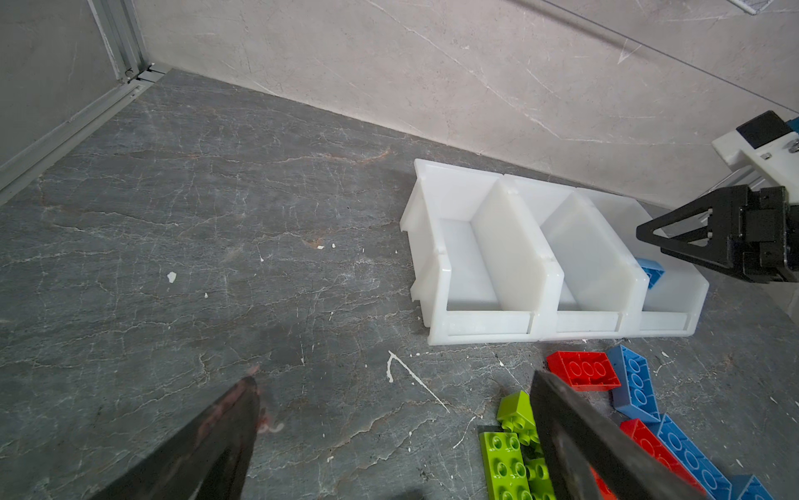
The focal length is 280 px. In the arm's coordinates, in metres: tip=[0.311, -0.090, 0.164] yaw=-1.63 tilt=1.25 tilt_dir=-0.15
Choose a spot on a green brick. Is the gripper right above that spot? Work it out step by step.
Green brick: pixel (506, 471)
Where the gripper would land: (339, 468)
Gap right in the picture ≈ 0.126 m
Gap up in the picture ≈ 0.000 m
Picture right, in the arm's axes = (cos(yaw), sin(yaw)) = (cos(-1.63), sin(-1.63)) = (-0.059, -0.998)
Picture up, in the arm's axes = (-sin(yaw), cos(yaw)) = (0.998, -0.059)
Move = gap right × picture right + gap up × picture up = 0.126 × (-0.059, -0.998) + 0.000 × (0.998, -0.059) = (-0.007, -0.126) m
Target = tip + move = (0.311, -0.090) + (-0.007, -0.126) = (0.304, -0.216) m
Distance to move = √((-0.007)² + (-0.126)²) = 0.126 m
Lined up (within 0.02 m)? 0.126 ≥ 0.02, so no
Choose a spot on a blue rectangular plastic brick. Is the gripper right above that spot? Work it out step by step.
Blue rectangular plastic brick: pixel (633, 396)
Where the gripper would land: (339, 468)
Gap right in the picture ≈ 0.287 m
Gap up in the picture ≈ 0.059 m
Picture right, in the arm's axes = (cos(yaw), sin(yaw)) = (cos(-1.63), sin(-1.63)) = (-0.059, -0.998)
Picture up, in the arm's axes = (-sin(yaw), cos(yaw)) = (0.998, -0.059)
Move = gap right × picture right + gap up × picture up = 0.287 × (-0.059, -0.998) + 0.059 × (0.998, -0.059) = (0.042, -0.290) m
Target = tip + move = (0.311, -0.090) + (0.042, -0.290) = (0.353, -0.380) m
Distance to move = √(0.042² + (-0.290)²) = 0.293 m
Lined up (within 0.02 m)? 0.293 ≥ 0.02, so no
